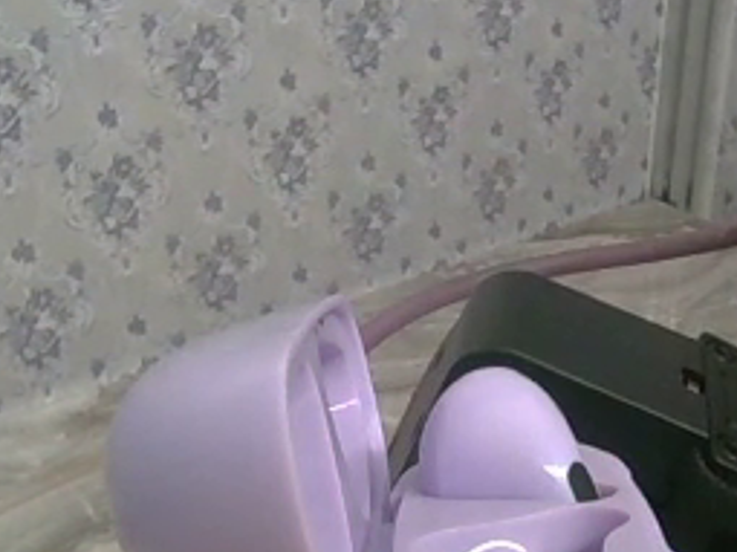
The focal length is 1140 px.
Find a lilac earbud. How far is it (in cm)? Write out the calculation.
Location: (498, 437)
Edges: (423, 432), (573, 436)
Apparent span = sqrt((573 - 423)^2 + (436 - 432)^2) = 150 px
Physical span: about 1.3 cm
Depth = focal length * physical span / apparent span = 1140 * 1.3 / 150 = 9.9 cm
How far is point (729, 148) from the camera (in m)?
0.95
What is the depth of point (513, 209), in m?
0.87
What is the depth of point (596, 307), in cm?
24.3
